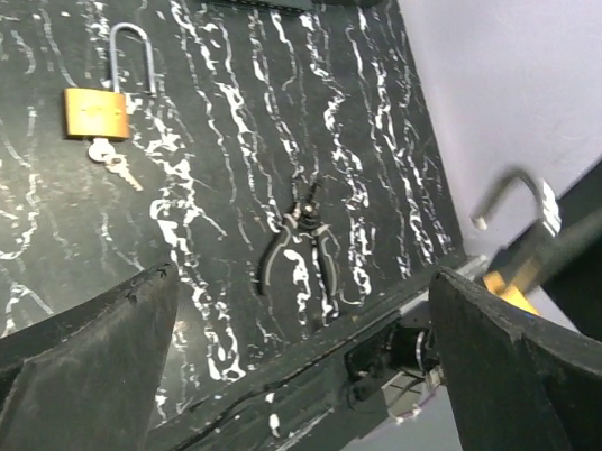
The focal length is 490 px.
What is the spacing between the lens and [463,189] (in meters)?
0.865

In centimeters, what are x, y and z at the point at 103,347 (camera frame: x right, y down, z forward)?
(-4.0, 2.4, 9.8)

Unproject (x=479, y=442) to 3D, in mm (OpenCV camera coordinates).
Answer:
(40, 48, 108)

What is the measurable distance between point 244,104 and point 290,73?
95mm

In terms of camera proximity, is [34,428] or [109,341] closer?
[34,428]

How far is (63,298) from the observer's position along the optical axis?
1.445 ft

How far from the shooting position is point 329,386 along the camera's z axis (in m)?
0.631

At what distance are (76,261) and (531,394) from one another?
1.455ft

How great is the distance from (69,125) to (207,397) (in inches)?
12.11

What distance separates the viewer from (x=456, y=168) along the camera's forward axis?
33.85 inches

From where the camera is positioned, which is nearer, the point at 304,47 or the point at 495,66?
the point at 304,47

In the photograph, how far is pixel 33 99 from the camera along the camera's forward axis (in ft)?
1.450

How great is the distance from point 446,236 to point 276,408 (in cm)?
43.0

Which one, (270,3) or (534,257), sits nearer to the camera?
(534,257)

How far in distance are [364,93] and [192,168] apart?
12.82 inches

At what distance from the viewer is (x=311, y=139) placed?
0.657m

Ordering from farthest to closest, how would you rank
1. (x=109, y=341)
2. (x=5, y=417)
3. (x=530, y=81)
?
1. (x=530, y=81)
2. (x=109, y=341)
3. (x=5, y=417)

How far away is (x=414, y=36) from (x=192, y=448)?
2.370ft

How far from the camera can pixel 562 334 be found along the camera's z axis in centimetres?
9.1

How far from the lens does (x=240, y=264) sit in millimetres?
565

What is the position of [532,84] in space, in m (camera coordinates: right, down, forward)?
(0.355, -0.216, 0.730)

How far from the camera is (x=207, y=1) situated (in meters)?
0.573

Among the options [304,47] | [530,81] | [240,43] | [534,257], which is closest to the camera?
[534,257]
